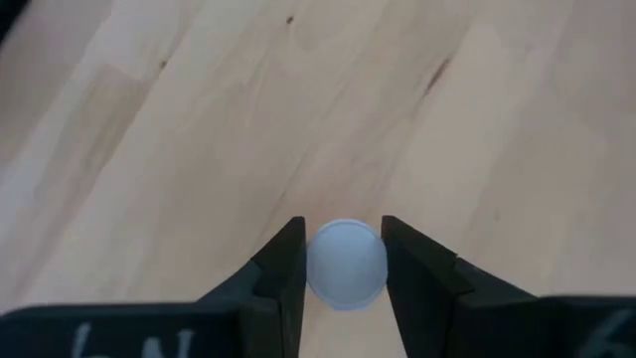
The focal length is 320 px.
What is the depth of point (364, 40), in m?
0.179
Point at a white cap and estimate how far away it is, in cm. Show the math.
Location: (348, 271)
Endpoints: (347, 219), (347, 309)
Span in pixels = 309 − 219 = 90 px
Actual span ≈ 2.7 cm
Distance from the camera = focal length × actual span / span in pixels = 320 × 2.7 / 90 = 9.6 cm
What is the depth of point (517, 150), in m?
0.170
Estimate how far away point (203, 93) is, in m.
0.179
